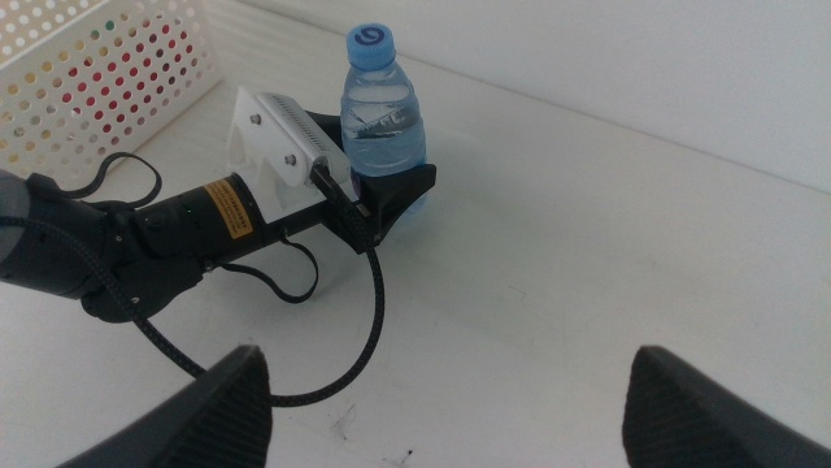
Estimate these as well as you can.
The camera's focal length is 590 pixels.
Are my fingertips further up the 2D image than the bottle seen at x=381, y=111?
No.

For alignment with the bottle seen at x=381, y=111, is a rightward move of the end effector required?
No.

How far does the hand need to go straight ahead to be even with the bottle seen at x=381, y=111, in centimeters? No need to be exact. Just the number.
31

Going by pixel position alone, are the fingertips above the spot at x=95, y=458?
Yes.

